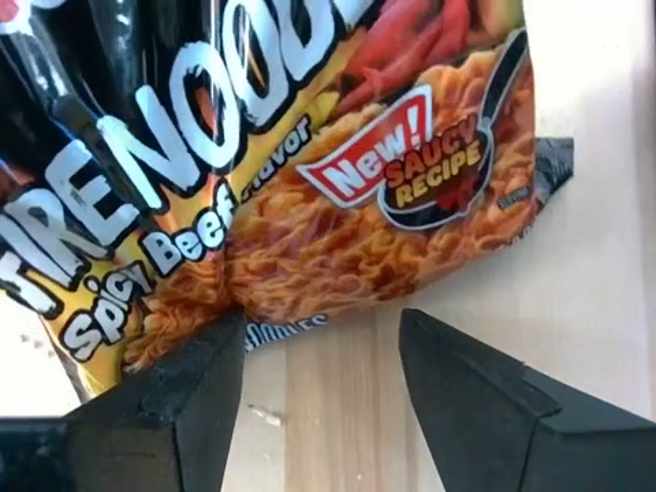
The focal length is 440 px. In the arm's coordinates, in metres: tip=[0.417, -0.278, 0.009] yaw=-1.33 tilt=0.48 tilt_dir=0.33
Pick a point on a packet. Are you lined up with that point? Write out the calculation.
Packet: pixel (253, 179)
Going straight down, the gripper lands at: (323, 327)
Error right in the image: about -0.013 m
Error up in the image: about 0.026 m
Image right, in the arm's axes = (cos(yaw), sin(yaw)) = (cos(-1.33), sin(-1.33)) = (0.238, -0.971)
Image up, in the arm's axes = (-sin(yaw), cos(yaw)) = (0.971, 0.238)
Move = error right * image right + error up * image up = -0.013 * (0.238, -0.971) + 0.026 * (0.971, 0.238) = (0.022, 0.019) m
New position = tip + move = (0.417, -0.278) + (0.022, 0.019) = (0.439, -0.259) m
Distance to move = sqrt(0.022^2 + 0.019^2) = 0.029 m
Lined up (within 0.02 m)? 0.029 >= 0.02, so no
